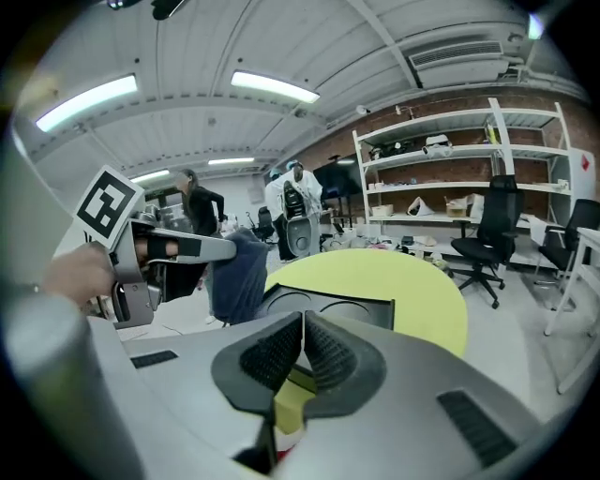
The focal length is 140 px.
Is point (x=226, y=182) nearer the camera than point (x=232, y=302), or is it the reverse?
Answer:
point (x=232, y=302)
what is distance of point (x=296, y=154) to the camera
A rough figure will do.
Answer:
roughly 3.9 m
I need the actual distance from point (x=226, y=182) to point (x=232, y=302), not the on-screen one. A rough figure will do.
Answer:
roughly 6.1 m
